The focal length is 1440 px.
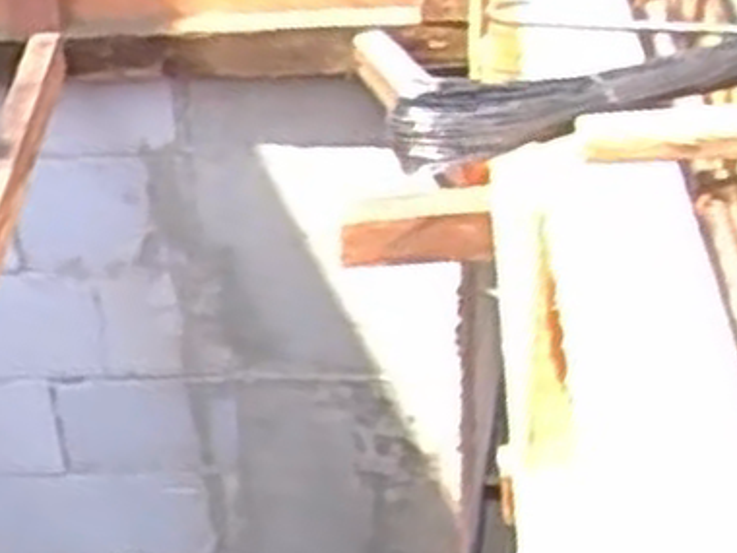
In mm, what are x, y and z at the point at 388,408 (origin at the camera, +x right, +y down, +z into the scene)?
(31, 207, 2259)

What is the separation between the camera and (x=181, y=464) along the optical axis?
2.35 meters

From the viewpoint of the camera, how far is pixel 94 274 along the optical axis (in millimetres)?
2185

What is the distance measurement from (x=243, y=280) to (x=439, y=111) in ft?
4.38

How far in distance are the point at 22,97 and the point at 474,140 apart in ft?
3.51

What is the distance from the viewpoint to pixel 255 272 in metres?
2.17

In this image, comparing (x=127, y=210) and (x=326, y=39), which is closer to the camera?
(x=326, y=39)

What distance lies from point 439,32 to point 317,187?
0.32m

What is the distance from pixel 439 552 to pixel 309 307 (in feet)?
1.86

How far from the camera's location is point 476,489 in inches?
98.72

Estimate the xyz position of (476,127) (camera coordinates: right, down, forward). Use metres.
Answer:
(0.064, -0.089, 0.866)

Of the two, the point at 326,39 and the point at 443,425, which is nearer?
the point at 326,39

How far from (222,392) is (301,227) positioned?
12.96 inches

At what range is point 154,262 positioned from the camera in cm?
216.7

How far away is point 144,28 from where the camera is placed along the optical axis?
1.92 m

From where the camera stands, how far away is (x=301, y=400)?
226.5 cm

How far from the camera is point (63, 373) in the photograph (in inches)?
89.32

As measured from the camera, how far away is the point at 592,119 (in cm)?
86.8

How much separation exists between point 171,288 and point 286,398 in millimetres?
256

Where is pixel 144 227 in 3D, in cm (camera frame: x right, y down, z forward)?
(-33.5, -7.2, 213.7)
